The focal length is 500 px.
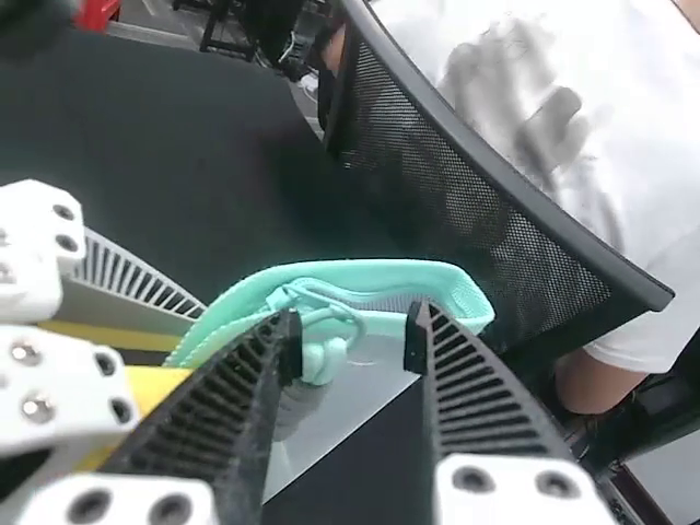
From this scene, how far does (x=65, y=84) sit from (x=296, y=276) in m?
0.457

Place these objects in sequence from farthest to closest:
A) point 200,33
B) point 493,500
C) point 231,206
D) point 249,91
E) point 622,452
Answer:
point 200,33, point 622,452, point 249,91, point 231,206, point 493,500

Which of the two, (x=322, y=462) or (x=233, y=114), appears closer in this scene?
(x=322, y=462)

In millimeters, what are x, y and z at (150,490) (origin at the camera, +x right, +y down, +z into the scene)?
(-28, 34, 72)

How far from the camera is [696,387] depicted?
5.049 feet

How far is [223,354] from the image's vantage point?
4.30 inches

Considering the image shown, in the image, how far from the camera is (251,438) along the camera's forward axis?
0.288 feet

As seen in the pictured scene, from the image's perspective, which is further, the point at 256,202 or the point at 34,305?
the point at 256,202

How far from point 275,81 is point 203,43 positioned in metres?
1.657

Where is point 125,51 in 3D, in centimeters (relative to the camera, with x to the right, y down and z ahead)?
(-25.5, -23.8, 57.7)

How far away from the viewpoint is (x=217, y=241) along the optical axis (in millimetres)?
449

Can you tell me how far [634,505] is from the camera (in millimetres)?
1531

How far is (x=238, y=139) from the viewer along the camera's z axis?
571mm

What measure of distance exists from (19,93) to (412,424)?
460 mm

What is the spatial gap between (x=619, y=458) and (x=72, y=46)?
1.793 m

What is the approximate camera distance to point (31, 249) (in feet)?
0.361

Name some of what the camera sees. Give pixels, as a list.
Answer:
- black mesh chair (469, 208)

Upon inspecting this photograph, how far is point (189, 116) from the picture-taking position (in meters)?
0.554
